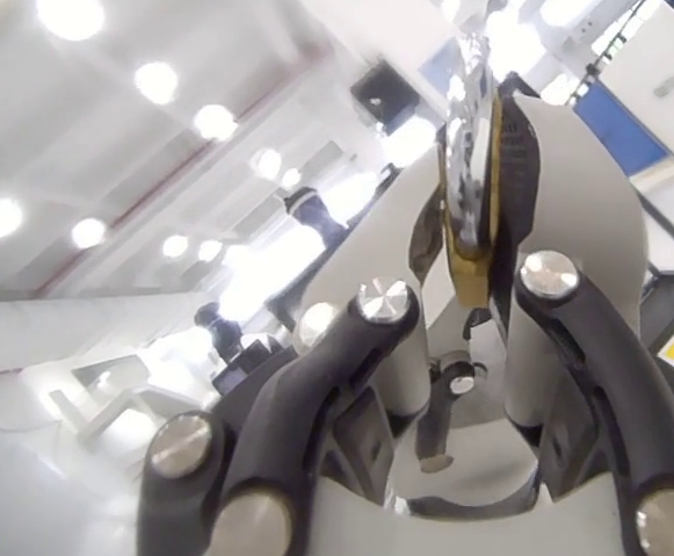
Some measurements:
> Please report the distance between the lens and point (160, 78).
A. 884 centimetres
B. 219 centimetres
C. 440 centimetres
C. 440 centimetres
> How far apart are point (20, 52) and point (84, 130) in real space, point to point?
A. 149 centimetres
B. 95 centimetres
B. 95 centimetres
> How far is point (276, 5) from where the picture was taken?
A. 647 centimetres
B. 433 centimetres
B. 433 centimetres
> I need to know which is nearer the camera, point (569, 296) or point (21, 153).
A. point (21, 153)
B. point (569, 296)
B. point (569, 296)
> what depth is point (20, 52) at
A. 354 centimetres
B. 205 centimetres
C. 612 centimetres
A. 354 centimetres
